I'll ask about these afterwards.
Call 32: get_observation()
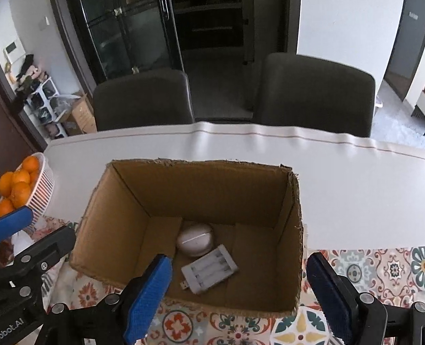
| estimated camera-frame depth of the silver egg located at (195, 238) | 301 mm |
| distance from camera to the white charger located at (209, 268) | 276 mm |
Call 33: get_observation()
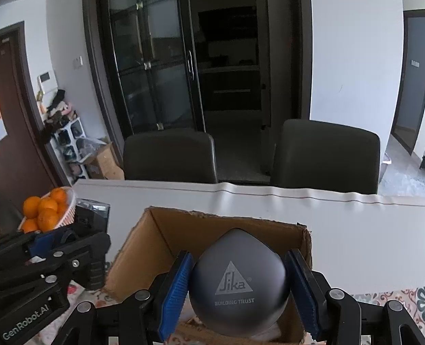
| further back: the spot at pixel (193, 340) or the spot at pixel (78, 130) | the spot at pixel (78, 130) |
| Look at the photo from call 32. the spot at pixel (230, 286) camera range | 266 mm |
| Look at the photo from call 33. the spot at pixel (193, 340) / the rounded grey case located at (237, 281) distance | 272 mm |
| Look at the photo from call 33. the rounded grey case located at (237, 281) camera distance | 89 mm |
